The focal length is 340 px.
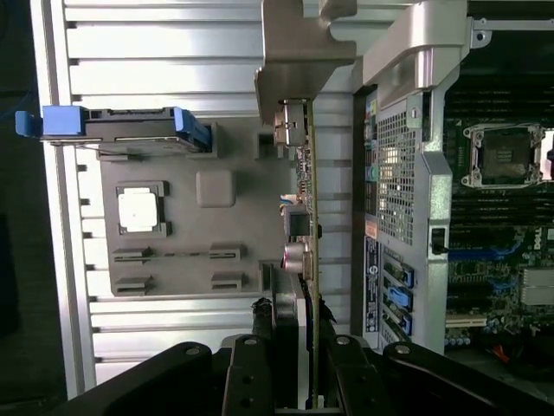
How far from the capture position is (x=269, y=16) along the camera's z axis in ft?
0.31

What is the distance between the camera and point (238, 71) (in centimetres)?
39.3

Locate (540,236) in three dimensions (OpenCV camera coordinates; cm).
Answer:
(32.1, 2.9, 40.9)

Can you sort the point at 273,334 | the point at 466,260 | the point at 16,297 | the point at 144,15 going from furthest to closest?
the point at 16,297
the point at 466,260
the point at 144,15
the point at 273,334

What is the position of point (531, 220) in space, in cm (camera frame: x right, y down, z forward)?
(30.7, 1.0, 40.4)

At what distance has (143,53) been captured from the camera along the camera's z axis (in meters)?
0.39

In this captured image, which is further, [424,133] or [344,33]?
[344,33]

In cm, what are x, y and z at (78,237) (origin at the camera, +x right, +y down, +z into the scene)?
(-23.8, 3.0, 40.6)

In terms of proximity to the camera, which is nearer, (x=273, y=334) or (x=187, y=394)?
(x=187, y=394)

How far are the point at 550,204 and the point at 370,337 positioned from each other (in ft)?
0.88

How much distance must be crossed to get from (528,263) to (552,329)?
0.308ft

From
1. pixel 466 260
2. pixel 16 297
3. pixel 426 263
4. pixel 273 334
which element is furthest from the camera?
pixel 16 297

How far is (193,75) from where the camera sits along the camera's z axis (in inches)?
15.42

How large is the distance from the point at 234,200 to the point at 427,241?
0.487 feet

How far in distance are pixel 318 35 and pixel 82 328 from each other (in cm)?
45.4

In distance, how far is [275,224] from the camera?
40.9cm

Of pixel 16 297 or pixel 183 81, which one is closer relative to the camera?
pixel 183 81

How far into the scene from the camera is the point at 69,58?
15.26 inches

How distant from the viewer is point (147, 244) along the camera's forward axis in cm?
40.2

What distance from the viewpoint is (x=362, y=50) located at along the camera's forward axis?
394mm

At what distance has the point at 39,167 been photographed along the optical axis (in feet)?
4.00

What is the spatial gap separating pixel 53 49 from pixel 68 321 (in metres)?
0.32

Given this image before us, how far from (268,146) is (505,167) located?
0.916ft
